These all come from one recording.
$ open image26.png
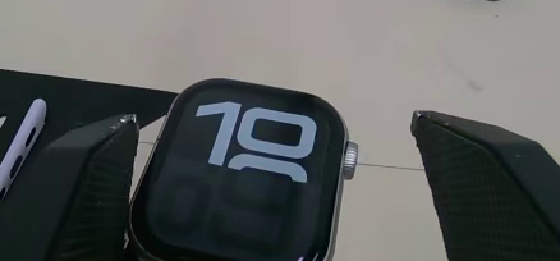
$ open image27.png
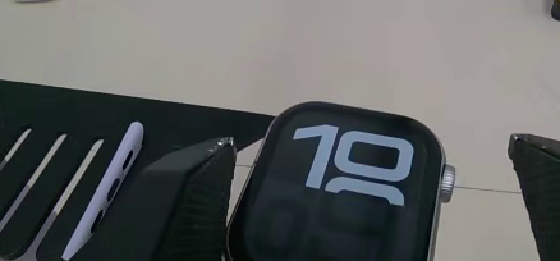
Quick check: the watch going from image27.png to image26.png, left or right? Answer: left
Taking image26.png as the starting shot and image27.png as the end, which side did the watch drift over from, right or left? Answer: left
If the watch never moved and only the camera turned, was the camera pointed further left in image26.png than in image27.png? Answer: no
